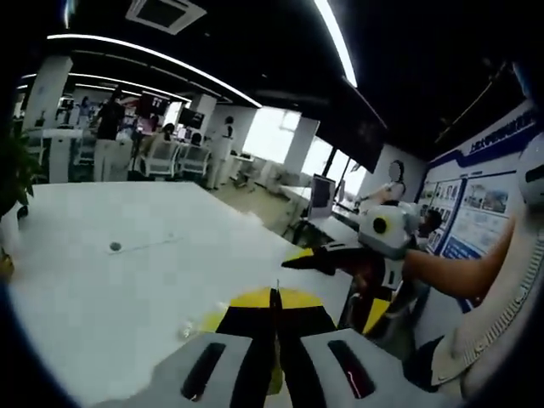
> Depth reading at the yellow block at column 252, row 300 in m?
0.09 m.
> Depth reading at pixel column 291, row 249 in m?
0.81 m.
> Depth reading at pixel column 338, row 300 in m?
0.54 m.
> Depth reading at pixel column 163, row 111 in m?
2.61 m.
